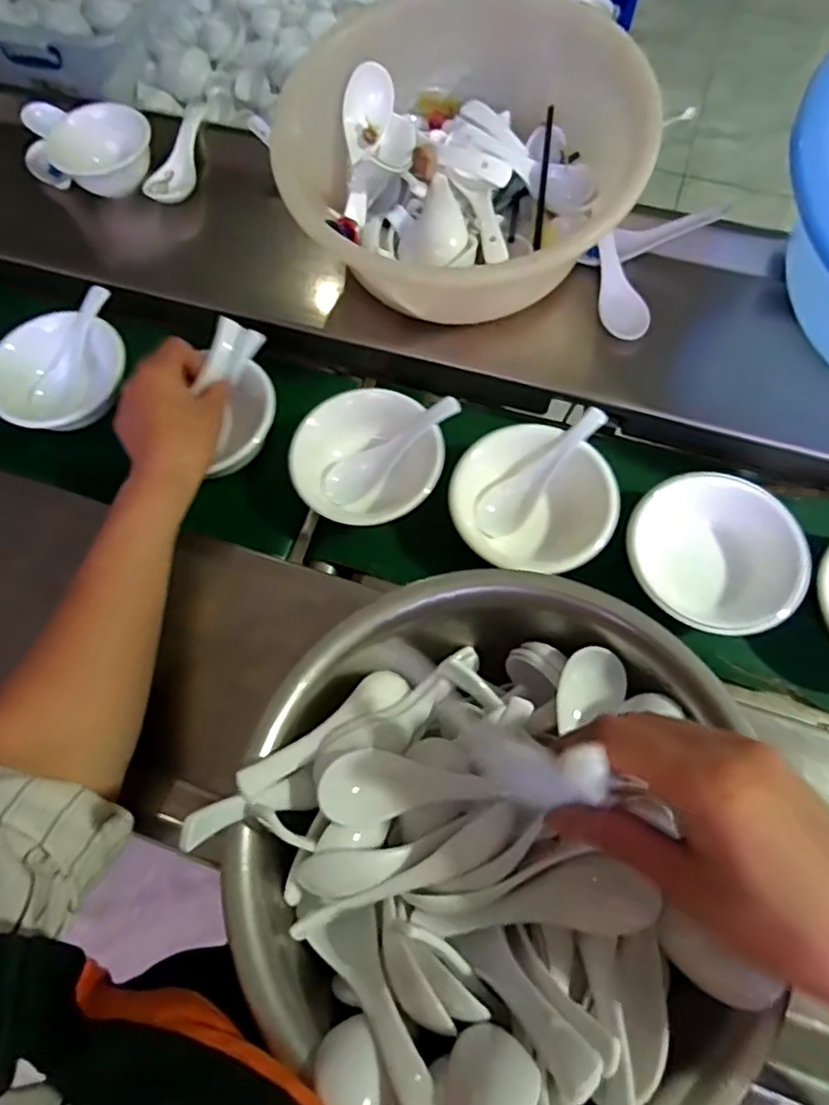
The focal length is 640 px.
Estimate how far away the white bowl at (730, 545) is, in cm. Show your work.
Endpoints: (627, 554), (810, 554)
Actual size ≈ 12.9 cm
Size in pixels = 810 - 627 = 183 px
Distance from the camera = focal length · actual size / size in pixels = 640 · 12.9 / 183 = 45.1 cm
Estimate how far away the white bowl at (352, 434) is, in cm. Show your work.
Endpoints: (287, 459), (445, 459)
Actual size ≈ 12.1 cm
Size in pixels = 445 - 287 = 158 px
Distance from the camera = focal length · actual size / size in pixels = 640 · 12.1 / 158 = 49.0 cm
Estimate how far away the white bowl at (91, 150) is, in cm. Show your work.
Endpoints: (46, 149), (150, 149)
Actual size ≈ 9.5 cm
Size in pixels = 150 - 46 = 104 px
Distance from the camera = focal length · actual size / size in pixels = 640 · 9.5 / 104 = 58.5 cm
